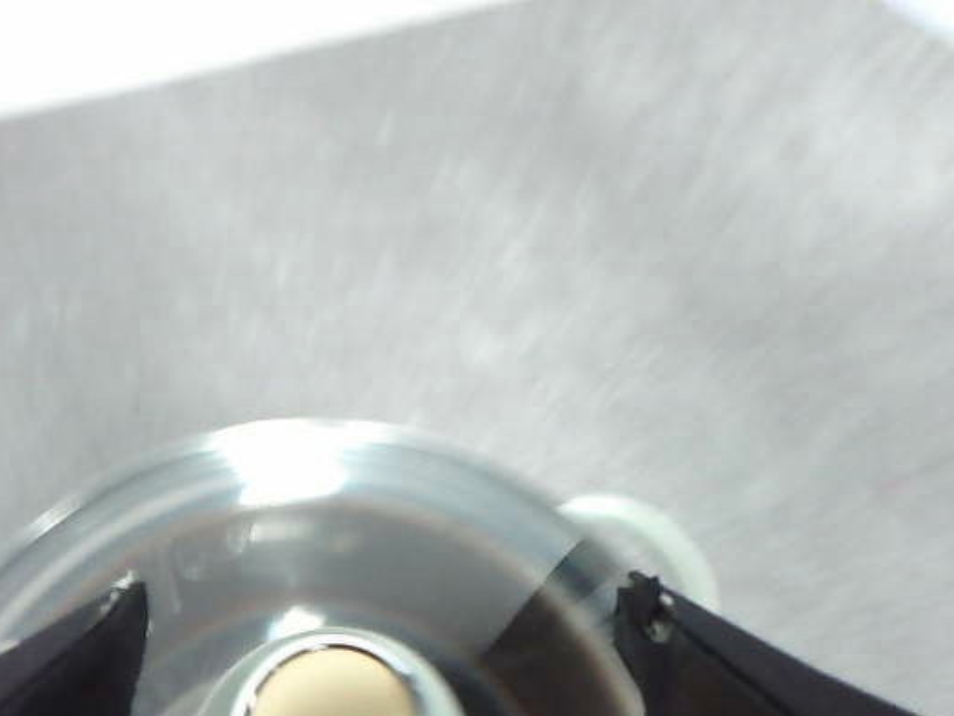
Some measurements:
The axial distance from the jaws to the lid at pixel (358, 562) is 151 millimetres.
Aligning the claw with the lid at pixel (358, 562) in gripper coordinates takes 10 millimetres left and 76 millimetres down.
